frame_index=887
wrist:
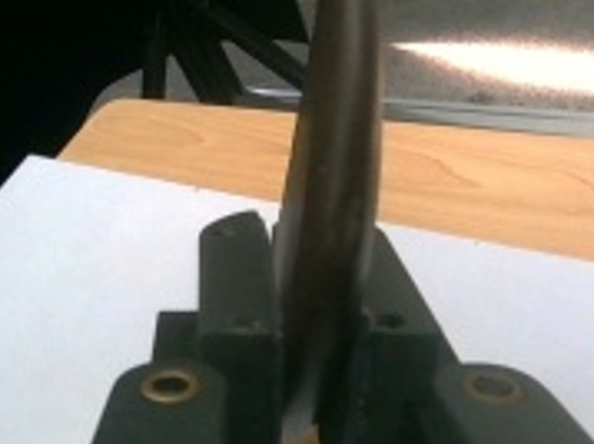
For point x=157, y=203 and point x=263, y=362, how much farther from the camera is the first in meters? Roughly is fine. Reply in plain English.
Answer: Point x=157, y=203 is 0.43 metres farther back.
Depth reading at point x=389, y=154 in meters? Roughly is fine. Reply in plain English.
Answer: It's 0.49 metres away.
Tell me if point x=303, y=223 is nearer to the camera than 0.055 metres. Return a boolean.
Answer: False
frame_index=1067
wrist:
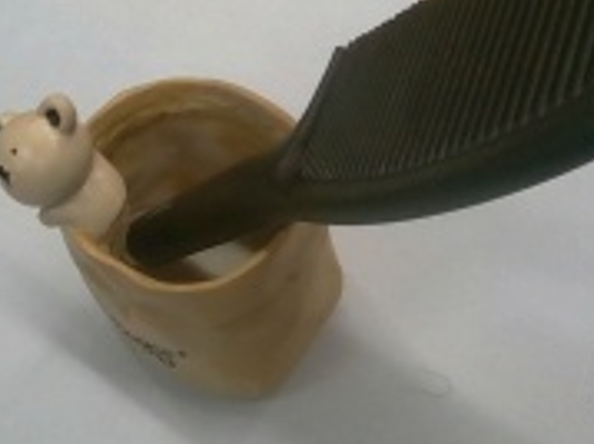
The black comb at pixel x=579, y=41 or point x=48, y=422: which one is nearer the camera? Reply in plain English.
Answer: The black comb at pixel x=579, y=41, by the look of it.
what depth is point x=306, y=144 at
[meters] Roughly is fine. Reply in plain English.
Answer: 0.16 metres or so.
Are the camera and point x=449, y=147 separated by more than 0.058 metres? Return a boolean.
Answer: True
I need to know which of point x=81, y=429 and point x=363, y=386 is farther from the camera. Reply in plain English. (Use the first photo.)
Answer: I think point x=81, y=429.
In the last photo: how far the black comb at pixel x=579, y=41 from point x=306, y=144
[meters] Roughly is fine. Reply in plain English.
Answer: Roughly 0.07 metres in a straight line.
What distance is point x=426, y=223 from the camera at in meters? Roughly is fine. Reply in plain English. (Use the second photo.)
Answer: Roughly 0.27 metres.
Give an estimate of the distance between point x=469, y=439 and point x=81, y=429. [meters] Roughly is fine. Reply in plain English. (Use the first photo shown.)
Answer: Best guess: 0.37 metres.
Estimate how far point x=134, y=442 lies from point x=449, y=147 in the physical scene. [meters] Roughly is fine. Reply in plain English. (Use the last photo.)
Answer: They're about 0.17 metres apart.
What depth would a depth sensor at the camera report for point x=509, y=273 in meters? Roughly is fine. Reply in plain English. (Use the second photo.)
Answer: About 0.25 metres from the camera.
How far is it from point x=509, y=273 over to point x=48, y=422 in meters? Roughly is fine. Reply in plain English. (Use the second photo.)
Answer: Close to 0.17 metres.
